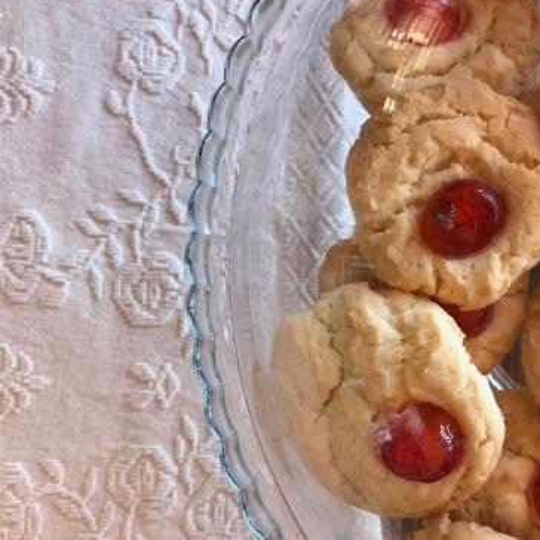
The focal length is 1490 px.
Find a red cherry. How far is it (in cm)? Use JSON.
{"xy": [422, 444], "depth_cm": 32.4}
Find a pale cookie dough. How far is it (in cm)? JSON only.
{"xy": [371, 387], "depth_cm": 32.8}
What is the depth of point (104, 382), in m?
0.396
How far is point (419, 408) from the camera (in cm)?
32.7
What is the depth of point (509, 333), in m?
0.348
